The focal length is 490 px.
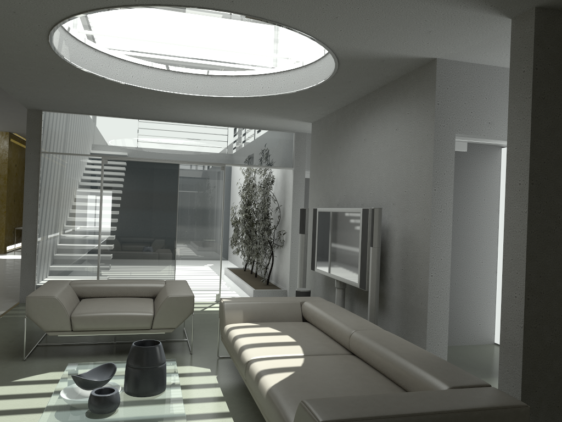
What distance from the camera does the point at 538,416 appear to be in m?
2.98

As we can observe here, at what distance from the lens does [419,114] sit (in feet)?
13.7

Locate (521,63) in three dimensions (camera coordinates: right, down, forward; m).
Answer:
(1.51, -0.92, 3.05)

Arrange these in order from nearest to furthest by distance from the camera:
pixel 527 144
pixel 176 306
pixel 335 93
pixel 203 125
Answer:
1. pixel 527 144
2. pixel 176 306
3. pixel 335 93
4. pixel 203 125

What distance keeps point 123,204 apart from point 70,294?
244 cm

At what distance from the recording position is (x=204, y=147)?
743cm

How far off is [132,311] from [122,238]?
2.74m

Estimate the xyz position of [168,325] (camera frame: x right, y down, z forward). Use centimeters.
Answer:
(-107, 108, 461)

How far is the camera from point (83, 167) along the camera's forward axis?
6.98m

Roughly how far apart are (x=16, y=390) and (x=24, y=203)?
384cm

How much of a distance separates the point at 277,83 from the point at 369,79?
1.13 metres

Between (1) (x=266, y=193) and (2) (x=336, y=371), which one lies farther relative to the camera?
(1) (x=266, y=193)

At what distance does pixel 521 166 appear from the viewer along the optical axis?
3015 millimetres

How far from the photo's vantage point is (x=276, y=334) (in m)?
3.84

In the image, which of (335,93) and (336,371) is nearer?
(336,371)

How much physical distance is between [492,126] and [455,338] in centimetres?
184

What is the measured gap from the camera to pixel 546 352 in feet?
9.82

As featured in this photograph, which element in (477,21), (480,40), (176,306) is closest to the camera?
(477,21)

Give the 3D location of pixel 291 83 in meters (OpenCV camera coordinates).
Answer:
(0.11, -1.37, 5.23)

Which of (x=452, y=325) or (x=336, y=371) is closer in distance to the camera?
(x=336, y=371)

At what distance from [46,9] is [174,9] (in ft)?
3.18

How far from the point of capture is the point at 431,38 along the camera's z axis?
11.6ft

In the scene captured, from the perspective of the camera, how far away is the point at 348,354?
346cm
